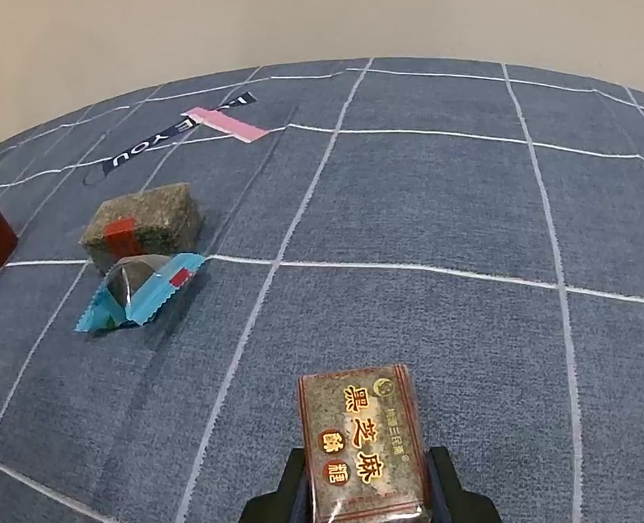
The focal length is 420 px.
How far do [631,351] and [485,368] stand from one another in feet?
0.207

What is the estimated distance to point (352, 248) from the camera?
0.192 metres

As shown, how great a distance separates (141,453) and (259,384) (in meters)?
0.052

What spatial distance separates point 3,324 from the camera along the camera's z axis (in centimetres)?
20.8

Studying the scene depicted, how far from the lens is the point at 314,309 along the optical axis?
169 millimetres

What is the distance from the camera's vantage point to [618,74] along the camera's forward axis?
31.7 cm

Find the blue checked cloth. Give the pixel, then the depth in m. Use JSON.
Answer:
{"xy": [507, 300], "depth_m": 0.157}

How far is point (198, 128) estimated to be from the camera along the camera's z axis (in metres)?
0.329

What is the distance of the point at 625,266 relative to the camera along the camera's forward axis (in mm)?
161

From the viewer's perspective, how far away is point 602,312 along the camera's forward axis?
0.476 ft

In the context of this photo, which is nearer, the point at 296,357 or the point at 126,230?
the point at 296,357

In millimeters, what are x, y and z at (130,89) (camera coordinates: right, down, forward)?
(-247, -233, 481)

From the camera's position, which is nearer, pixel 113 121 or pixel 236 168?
pixel 236 168

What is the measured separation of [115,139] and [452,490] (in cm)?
40.4

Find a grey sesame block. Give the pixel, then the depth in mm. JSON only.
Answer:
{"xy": [143, 224], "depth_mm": 193}

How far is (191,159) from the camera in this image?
0.943ft

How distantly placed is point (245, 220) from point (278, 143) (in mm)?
82

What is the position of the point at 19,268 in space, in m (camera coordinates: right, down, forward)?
(-0.215, -0.008, 0.248)

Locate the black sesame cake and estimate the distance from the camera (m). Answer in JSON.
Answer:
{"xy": [363, 451], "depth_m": 0.101}

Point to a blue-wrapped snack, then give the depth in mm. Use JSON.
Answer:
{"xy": [143, 293], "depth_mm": 164}
